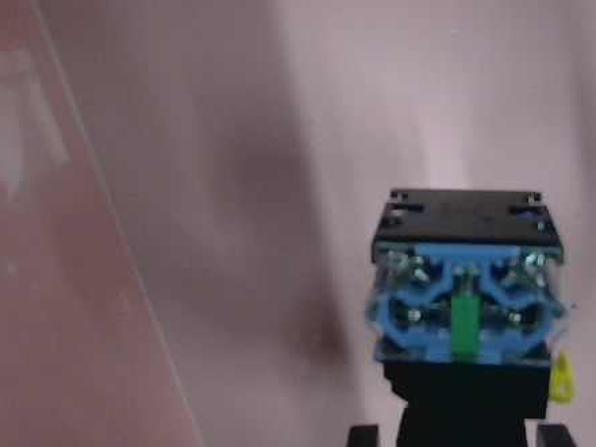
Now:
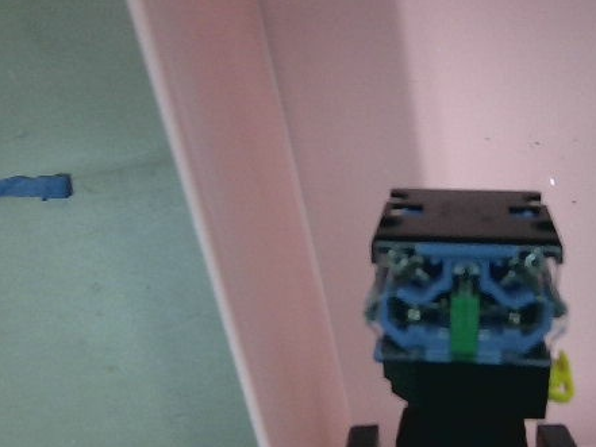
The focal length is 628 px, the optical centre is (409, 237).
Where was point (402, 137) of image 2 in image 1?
[295, 210]
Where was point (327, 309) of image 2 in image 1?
out of view
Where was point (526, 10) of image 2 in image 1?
[494, 4]
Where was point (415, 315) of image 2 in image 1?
moved
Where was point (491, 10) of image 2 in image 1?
[433, 4]
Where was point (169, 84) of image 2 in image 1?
out of view
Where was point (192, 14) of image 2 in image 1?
out of view
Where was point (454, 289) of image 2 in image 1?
moved
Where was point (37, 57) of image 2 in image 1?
out of view
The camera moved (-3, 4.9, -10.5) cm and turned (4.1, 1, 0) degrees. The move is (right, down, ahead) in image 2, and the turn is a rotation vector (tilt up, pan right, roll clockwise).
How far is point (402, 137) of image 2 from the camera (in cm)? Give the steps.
Same point in image 1: (295, 210)
Lens distortion: small
Corrected for the turn = (295, 210) rotated by (-4.1, -1, 0) degrees = (284, 255)
Disparity in x = 284 - 402 = -118 px
Pixels from centre = 284 - 409 = -125 px
Depth = (focal length * move right - pixels from centre * move ahead) / disparity = (628 * (-3) - (-125) * (-10.5)) / (-118) = (-1884 - 1312.5) / (-118) = -3196.5 / (-118) = 27.1 cm
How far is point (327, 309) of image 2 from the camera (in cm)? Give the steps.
Same point in image 1: out of view, so can't triangulate
Depth by eye: about 30.3 cm
